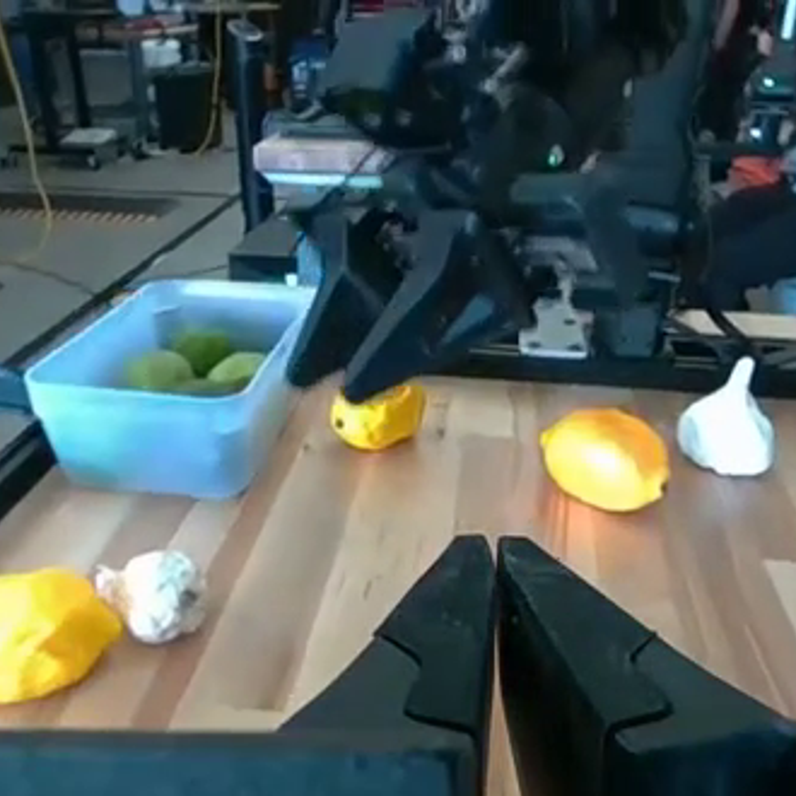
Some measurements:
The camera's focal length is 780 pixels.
Q: The garlic bulb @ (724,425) would end up on which side, right or left, if the picture were turned through 180°?
A: Left
Q: If the robot kept only the left half of the image, would the yellow lemon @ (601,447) still be visible?
A: No
Q: In an unmirrored copy of the camera image, which side of the yellow lemon would the garlic bulb appear on: right or left?
A: Right
